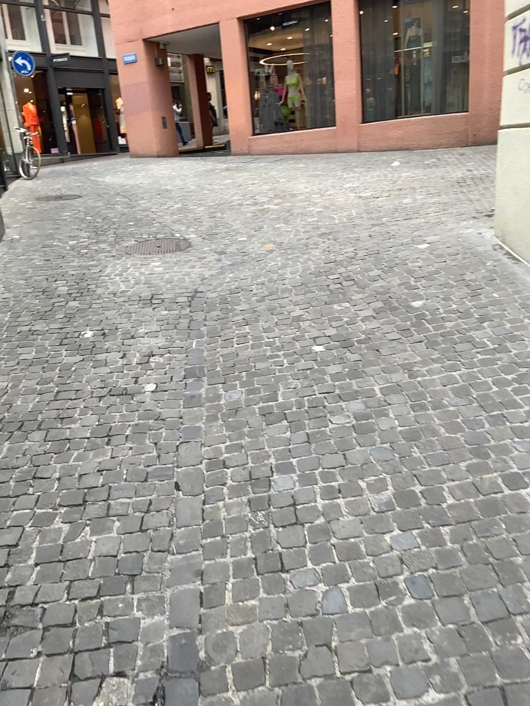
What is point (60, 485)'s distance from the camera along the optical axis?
255 cm

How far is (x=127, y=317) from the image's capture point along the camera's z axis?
4422 millimetres

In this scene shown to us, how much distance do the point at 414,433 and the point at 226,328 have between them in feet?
5.88

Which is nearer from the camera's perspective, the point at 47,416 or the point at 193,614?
the point at 193,614

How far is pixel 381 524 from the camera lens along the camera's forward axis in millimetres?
2125

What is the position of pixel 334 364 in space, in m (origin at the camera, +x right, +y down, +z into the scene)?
(0.40, 0.11, 3.32)

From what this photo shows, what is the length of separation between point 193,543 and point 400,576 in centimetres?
75

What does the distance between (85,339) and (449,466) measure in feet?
8.72

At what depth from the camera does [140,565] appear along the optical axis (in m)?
2.09

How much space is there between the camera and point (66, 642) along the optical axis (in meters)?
1.81

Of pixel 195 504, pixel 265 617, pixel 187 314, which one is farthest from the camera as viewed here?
pixel 187 314

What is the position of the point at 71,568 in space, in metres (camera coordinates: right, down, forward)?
(-0.69, 0.80, 2.10)

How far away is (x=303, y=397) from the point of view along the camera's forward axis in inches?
120

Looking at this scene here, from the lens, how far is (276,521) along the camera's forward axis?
7.27 ft

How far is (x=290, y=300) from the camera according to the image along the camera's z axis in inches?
171

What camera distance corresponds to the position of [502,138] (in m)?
4.33

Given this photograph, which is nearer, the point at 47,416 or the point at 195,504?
the point at 195,504

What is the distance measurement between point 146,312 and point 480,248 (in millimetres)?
2689

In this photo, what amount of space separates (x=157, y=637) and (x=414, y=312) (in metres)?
2.63

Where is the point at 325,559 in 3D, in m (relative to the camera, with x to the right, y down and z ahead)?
(0.21, 0.73, 2.01)

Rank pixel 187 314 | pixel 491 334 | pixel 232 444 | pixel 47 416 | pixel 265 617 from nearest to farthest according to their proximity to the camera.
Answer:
pixel 265 617 → pixel 232 444 → pixel 47 416 → pixel 491 334 → pixel 187 314

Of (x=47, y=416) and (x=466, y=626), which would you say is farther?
(x=47, y=416)

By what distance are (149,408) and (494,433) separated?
1712mm
